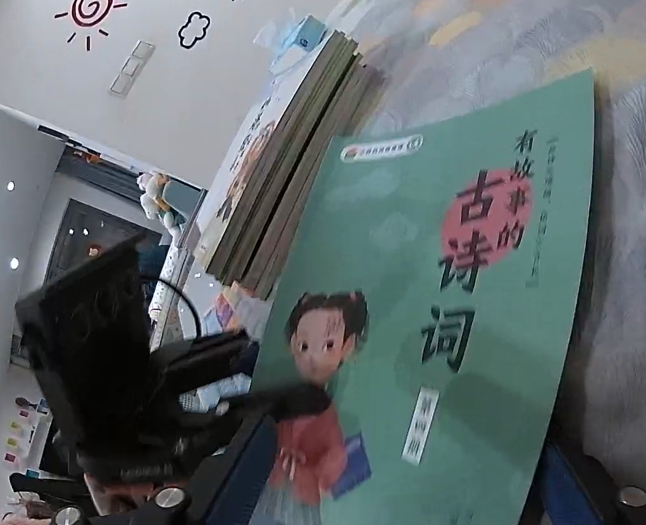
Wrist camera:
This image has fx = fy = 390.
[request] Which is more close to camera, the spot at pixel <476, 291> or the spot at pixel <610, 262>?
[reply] the spot at pixel <610, 262>
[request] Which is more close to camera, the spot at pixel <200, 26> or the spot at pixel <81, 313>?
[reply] the spot at pixel <81, 313>
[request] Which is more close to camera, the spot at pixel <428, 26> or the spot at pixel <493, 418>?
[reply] the spot at pixel <493, 418>
